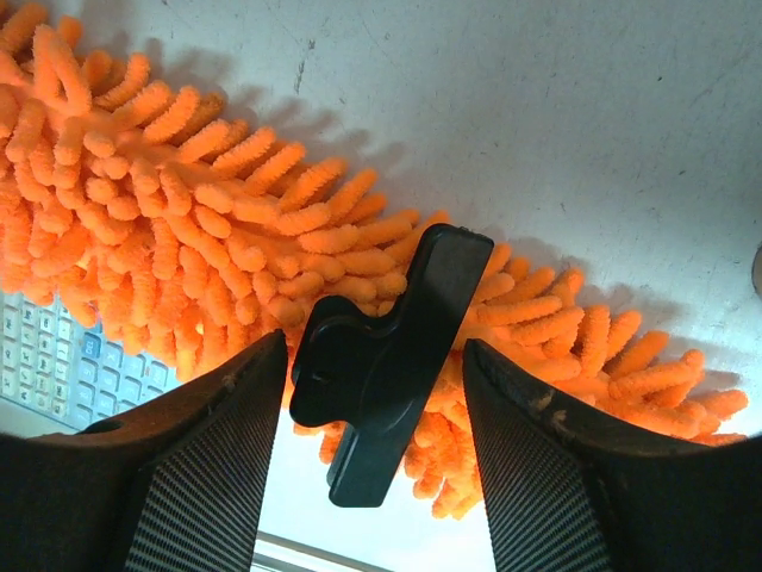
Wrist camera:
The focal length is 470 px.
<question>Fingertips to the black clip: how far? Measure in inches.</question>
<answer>About 0.5 inches</answer>
